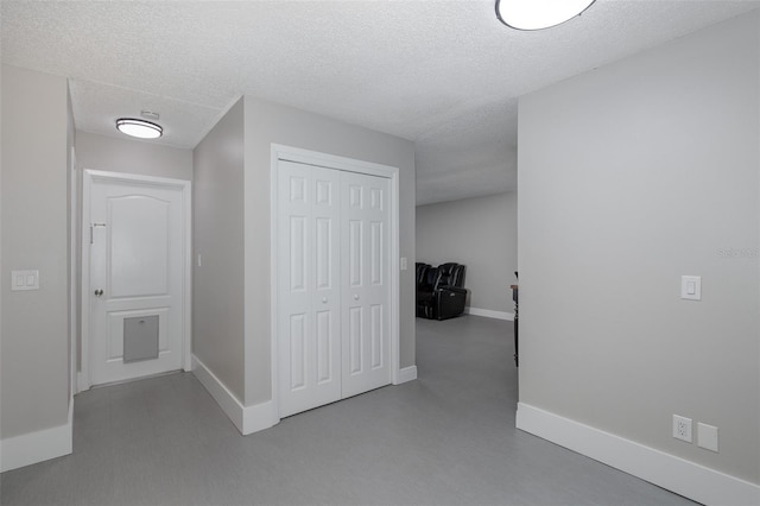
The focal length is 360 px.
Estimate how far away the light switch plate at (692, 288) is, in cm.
193.6
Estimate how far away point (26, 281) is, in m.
2.258
